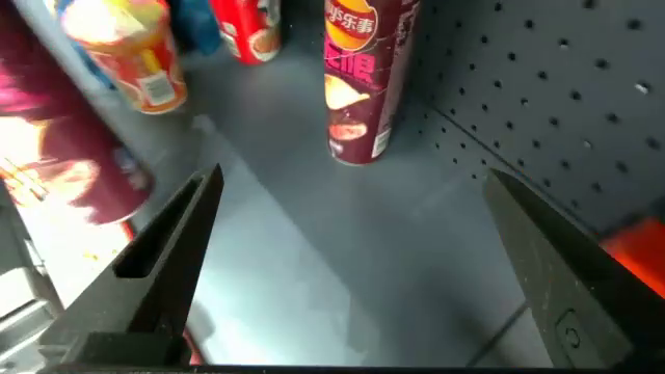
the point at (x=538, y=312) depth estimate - 3.5 inches
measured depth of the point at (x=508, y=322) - 10.5 inches
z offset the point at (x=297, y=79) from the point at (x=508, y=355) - 6.0 inches
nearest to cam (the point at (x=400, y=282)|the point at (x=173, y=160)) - the point at (x=400, y=282)
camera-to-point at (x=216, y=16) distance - 15.5 inches
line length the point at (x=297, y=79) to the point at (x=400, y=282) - 10.3 inches
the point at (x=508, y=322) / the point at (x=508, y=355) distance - 1.0 inches
